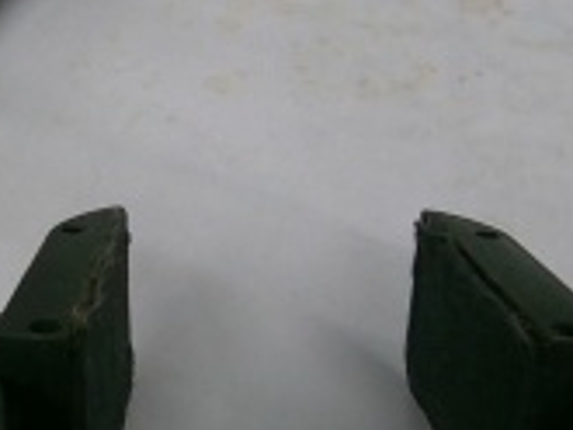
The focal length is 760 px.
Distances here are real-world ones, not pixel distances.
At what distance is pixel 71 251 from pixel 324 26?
3.55 inches

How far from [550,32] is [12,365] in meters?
0.131

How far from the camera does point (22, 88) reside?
0.141m

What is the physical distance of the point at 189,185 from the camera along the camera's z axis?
132 mm

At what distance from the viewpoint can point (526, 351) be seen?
0.231 feet

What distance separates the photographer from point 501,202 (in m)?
0.135

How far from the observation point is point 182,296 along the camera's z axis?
0.393ft

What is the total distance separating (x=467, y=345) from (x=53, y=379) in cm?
4.3

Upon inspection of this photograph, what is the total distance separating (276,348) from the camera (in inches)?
4.57

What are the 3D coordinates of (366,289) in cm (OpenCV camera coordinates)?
(1.3, 1.2, 12.3)

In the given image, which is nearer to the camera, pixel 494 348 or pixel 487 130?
pixel 494 348

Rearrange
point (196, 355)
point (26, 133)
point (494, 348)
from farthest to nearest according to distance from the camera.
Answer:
point (26, 133) → point (196, 355) → point (494, 348)

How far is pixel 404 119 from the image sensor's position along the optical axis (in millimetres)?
144

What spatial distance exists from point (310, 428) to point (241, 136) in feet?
0.181

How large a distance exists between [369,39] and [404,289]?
5.6 centimetres

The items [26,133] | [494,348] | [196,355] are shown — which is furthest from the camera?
[26,133]

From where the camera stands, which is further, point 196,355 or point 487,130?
point 487,130

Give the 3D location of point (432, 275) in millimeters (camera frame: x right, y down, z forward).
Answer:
(17, 7, 91)

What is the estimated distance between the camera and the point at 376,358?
11.7 cm

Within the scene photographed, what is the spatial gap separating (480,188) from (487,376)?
0.211 ft

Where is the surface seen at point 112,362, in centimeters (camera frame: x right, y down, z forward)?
(-2.0, 1.7, 8.3)

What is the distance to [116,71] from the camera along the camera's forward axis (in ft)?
0.478
